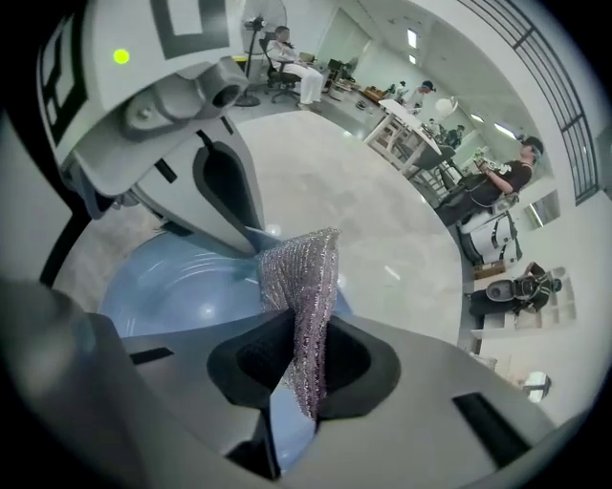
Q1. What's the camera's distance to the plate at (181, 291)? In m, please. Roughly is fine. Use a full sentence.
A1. The plate at (181, 291) sits 0.11 metres from the camera.

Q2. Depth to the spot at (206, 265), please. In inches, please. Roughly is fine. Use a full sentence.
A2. The spot at (206, 265) is at a depth of 5 inches.

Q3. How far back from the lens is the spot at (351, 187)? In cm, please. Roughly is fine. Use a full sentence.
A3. Relative to the camera, the spot at (351, 187) sits at a depth of 25 centimetres.

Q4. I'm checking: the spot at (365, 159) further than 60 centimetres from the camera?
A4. Nope

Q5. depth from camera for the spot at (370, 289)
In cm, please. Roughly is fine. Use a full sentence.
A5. The distance from the camera to the spot at (370, 289) is 19 centimetres.

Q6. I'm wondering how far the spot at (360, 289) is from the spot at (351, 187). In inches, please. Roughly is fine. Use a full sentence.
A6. The 3D distance between the spot at (351, 187) and the spot at (360, 289) comes to 7 inches.

